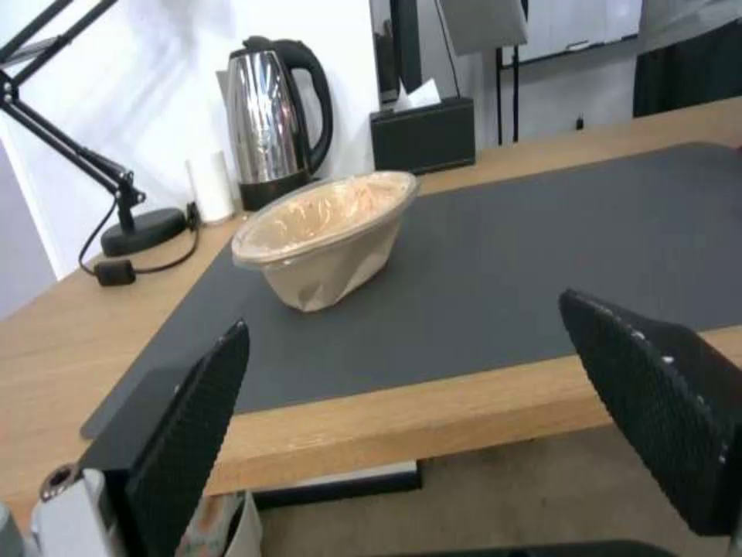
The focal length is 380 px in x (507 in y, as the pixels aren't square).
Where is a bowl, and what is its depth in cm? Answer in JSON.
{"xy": [329, 235], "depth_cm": 30.9}
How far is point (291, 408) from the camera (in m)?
0.258
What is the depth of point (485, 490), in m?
1.226
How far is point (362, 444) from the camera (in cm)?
22.2
